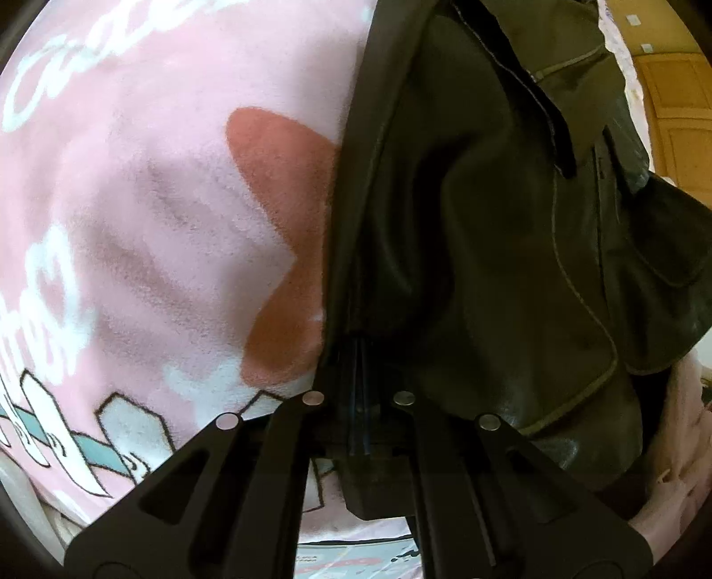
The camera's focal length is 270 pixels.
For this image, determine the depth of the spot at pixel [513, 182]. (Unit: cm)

16.0 centimeters

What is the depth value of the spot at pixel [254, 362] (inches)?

4.1 inches

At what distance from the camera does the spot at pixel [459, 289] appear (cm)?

14.9 centimeters

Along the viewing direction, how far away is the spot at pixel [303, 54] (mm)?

96 millimeters

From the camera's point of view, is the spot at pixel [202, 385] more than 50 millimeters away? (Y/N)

Y

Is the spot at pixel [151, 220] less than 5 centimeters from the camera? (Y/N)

N

